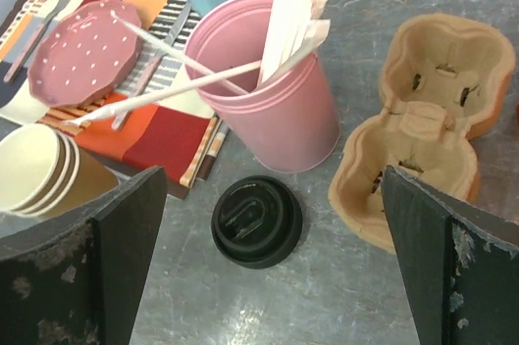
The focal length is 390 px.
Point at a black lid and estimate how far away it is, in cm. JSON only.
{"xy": [257, 214], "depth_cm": 36.4}
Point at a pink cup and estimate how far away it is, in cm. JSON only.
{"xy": [287, 122], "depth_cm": 31.1}
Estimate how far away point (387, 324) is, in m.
0.319
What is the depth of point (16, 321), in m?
0.064
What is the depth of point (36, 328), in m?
0.070
